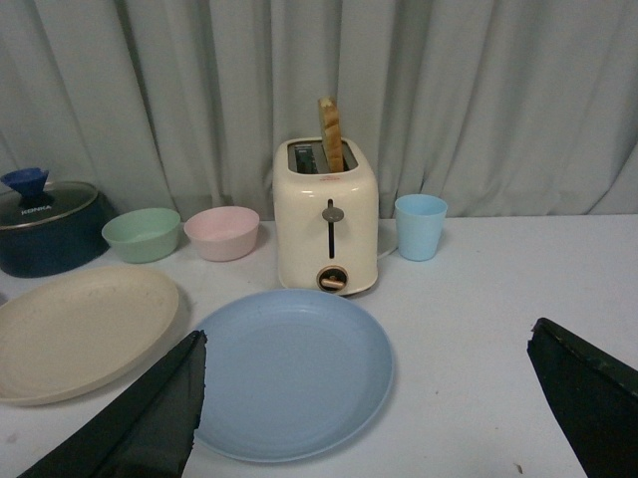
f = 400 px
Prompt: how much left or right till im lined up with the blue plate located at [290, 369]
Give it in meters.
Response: 0.040 m left

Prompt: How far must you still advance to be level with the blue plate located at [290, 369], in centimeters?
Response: approximately 22.2 cm

